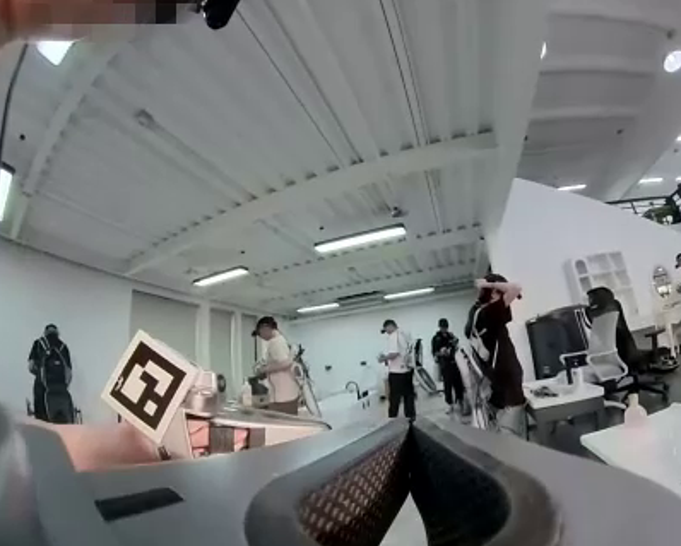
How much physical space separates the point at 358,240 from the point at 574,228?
355.8cm

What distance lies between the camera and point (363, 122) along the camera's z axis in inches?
77.91

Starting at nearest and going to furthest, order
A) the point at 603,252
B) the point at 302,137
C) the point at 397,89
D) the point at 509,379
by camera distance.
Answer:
the point at 509,379
the point at 397,89
the point at 302,137
the point at 603,252

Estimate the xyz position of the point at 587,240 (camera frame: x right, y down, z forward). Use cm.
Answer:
(390.4, -63.1, 294.5)

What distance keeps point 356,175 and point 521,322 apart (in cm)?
268.6

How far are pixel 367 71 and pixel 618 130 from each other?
765.4 centimetres

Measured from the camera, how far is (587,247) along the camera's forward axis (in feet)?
9.544

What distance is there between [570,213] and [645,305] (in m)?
2.006

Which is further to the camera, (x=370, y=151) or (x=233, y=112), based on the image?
(x=370, y=151)

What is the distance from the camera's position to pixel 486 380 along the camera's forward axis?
1271 mm

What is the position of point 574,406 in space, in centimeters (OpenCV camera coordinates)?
(115.6, 68.7, 86.0)

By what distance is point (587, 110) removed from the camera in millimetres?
3792

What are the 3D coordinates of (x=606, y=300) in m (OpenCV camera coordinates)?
(2.268, 0.199, 1.473)

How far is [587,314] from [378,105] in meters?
2.732

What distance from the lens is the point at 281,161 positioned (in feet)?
7.932

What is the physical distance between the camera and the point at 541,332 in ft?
7.302

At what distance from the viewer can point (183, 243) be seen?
3390 mm

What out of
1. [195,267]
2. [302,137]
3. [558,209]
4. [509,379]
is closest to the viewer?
[509,379]

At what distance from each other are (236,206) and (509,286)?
291.2 cm

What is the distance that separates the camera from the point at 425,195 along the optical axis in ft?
9.661

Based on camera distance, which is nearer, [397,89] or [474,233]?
[397,89]

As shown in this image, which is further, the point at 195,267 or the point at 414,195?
the point at 195,267

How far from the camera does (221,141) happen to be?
2.145m
